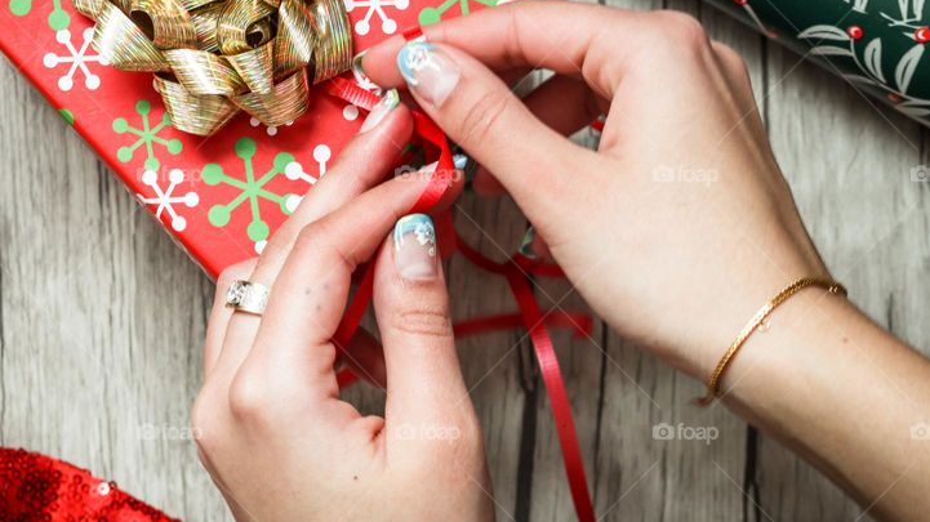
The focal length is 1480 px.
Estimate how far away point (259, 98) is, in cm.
48.6
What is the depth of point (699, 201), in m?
0.46
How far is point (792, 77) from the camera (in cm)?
58.1
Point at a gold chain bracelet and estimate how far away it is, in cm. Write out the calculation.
Position in the image: (756, 326)
Endpoints: (697, 401), (822, 277)
Span in pixels = sqrt((822 - 697)^2 + (401 - 277)^2) = 176 px
Real span: about 5.4 cm
Distance from the camera = focal length * real span / span in pixels = 1480 * 5.4 / 176 = 45.4 cm
